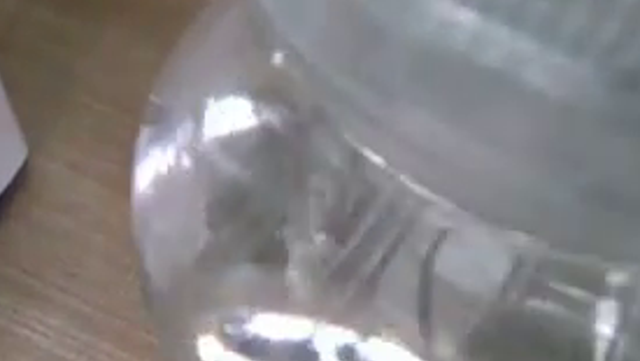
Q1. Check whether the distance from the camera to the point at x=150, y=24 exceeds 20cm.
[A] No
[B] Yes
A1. [B] Yes

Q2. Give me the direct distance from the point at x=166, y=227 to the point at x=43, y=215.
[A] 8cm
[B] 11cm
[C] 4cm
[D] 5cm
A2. [C] 4cm

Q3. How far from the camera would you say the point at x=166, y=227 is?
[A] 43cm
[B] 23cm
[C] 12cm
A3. [B] 23cm

